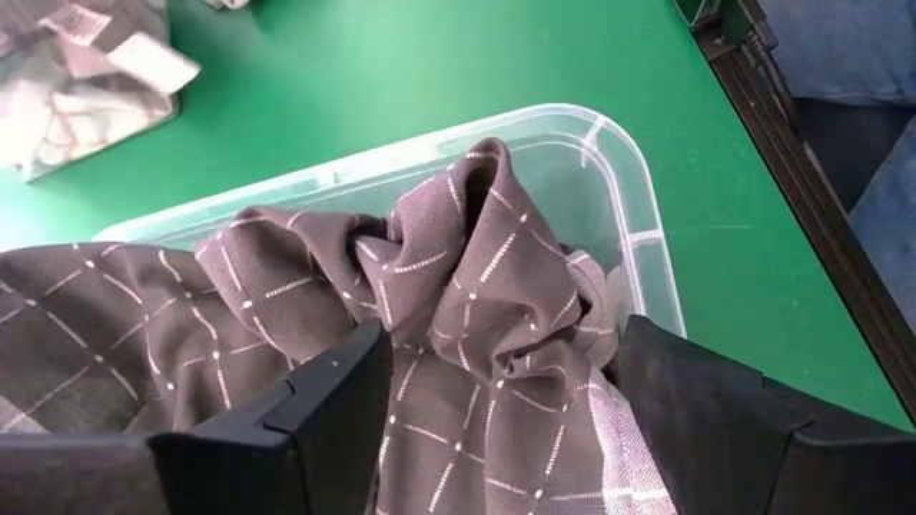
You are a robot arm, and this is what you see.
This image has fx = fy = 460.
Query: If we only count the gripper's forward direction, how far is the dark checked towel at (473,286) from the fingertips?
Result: About 5.1 centimetres along the axis.
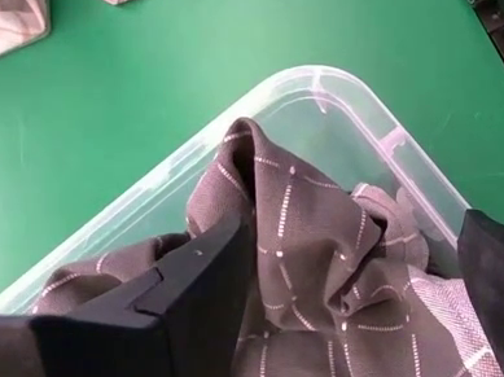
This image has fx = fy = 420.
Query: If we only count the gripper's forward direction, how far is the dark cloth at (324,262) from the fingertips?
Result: About 4.8 centimetres along the axis.
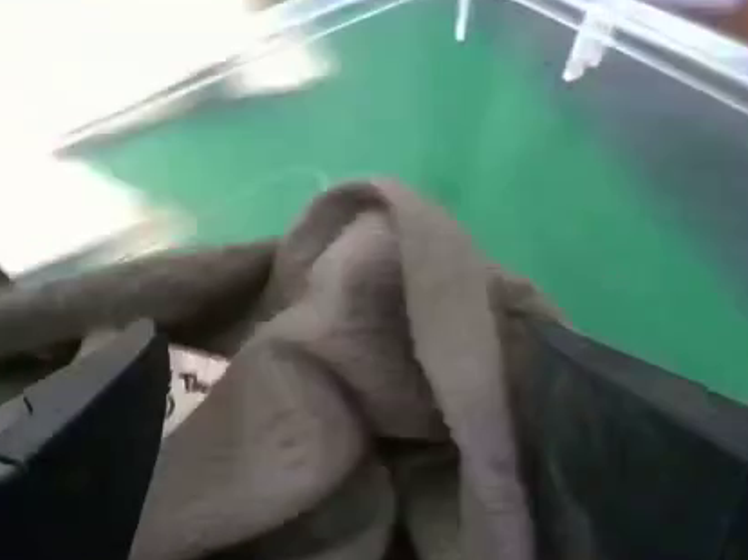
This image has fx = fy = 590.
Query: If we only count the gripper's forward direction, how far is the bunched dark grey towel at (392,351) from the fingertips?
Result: About 0.6 centimetres along the axis.
